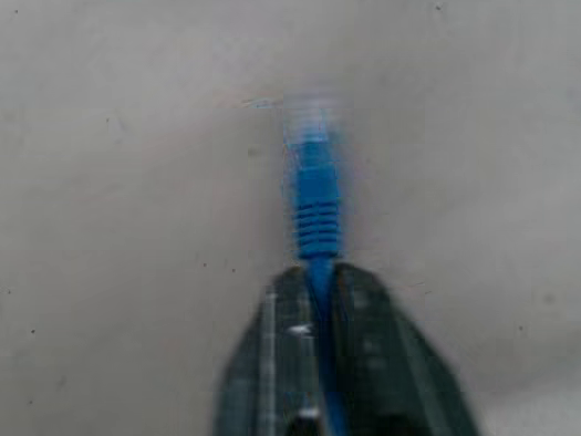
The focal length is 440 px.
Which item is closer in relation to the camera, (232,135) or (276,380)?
(276,380)

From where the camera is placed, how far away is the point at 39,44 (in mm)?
126

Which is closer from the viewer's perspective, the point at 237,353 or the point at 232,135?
the point at 237,353

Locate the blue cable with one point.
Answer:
[315,187]

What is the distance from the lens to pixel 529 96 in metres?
0.11

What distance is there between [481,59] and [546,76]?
1.6cm

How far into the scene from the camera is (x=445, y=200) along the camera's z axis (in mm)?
105

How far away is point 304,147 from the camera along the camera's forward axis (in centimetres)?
10.0

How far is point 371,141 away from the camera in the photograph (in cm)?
11.1

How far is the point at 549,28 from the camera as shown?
11.6 cm

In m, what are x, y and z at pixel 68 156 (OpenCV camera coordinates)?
(-0.060, -0.017, 0.116)

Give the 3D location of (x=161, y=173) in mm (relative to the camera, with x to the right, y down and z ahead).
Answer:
(-34, -12, 113)

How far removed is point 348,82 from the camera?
0.379 feet

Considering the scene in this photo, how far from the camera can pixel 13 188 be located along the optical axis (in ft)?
0.38

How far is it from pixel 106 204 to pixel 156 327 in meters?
0.04

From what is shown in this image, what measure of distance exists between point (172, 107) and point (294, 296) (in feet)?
0.21
